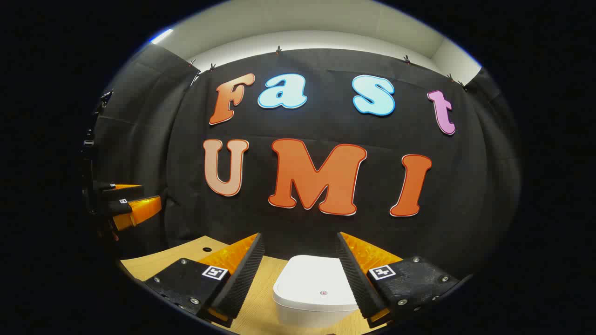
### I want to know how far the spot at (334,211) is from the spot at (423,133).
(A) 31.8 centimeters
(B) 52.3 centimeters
B

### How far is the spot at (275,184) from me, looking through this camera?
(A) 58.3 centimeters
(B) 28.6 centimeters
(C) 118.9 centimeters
A

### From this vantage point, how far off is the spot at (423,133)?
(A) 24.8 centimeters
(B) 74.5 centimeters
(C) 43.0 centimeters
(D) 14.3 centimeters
C

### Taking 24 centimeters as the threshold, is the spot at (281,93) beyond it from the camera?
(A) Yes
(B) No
A

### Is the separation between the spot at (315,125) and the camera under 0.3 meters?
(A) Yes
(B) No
B

